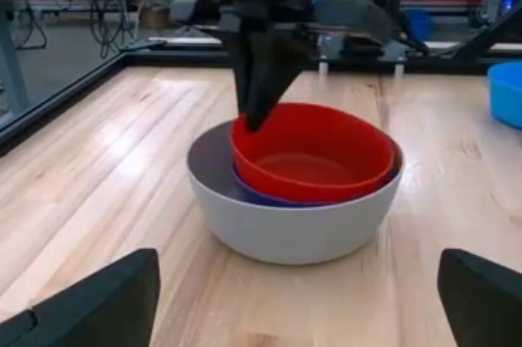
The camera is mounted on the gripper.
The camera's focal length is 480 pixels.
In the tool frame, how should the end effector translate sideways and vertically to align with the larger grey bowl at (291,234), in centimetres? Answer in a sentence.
Aligning the claw with the larger grey bowl at (291,234) in the gripper's frame takes 1.0 cm right and 7.7 cm down.
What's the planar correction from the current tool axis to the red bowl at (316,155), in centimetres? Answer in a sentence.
To line the gripper up with the red bowl at (316,155) in its own frame, it should move 3.6 cm right and 5.3 cm down.
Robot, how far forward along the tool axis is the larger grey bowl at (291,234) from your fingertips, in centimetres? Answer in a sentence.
Counting only the direction the gripper points, the larger grey bowl at (291,234) is ahead of the jaw tips by 18.6 cm.
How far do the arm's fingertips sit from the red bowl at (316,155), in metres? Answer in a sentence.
The distance from the fingertips to the red bowl at (316,155) is 0.292 m.
